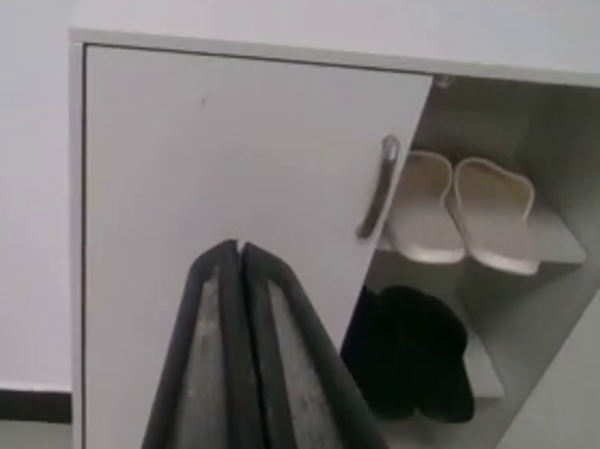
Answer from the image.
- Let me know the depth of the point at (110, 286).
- Estimated at 22 in.
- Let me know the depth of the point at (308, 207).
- Estimated at 22 in.
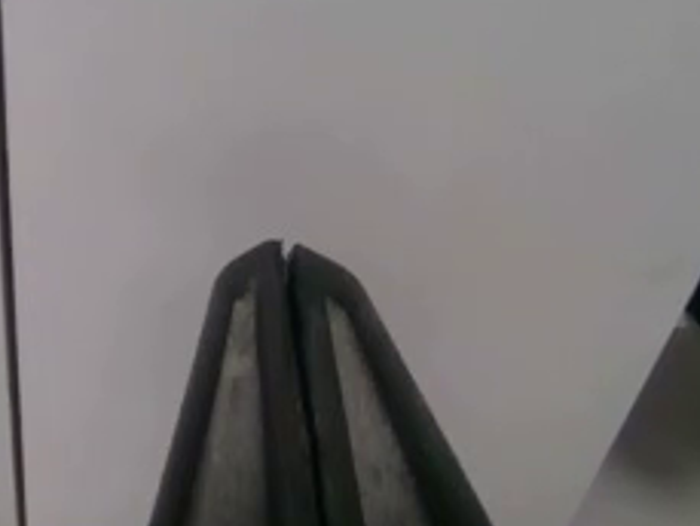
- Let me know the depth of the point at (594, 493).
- Estimated at 25 in.
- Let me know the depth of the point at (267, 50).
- Estimated at 11 in.
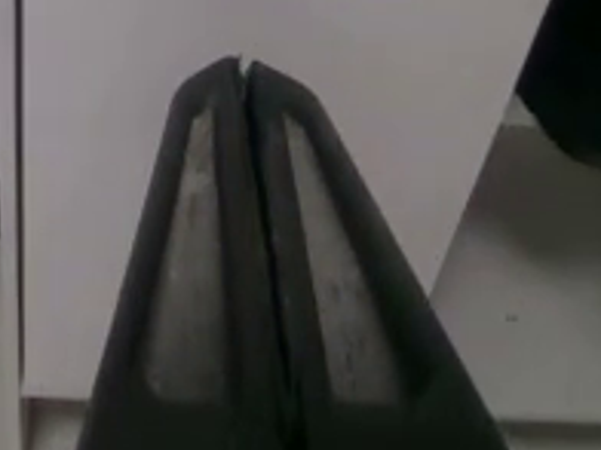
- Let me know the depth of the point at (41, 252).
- Estimated at 20 in.
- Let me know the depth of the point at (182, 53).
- Estimated at 17 in.
